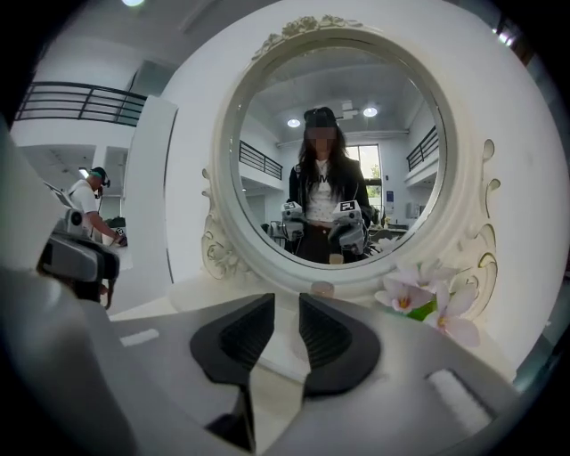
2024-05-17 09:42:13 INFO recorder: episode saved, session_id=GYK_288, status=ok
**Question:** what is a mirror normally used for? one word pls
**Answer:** reflection

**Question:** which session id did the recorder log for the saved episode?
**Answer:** The logged session id is GYK_288.

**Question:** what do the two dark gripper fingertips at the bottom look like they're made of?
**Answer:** black rubber or plastic

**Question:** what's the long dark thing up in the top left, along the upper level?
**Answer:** a metal railing

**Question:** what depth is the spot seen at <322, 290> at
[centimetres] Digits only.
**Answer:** 16.0

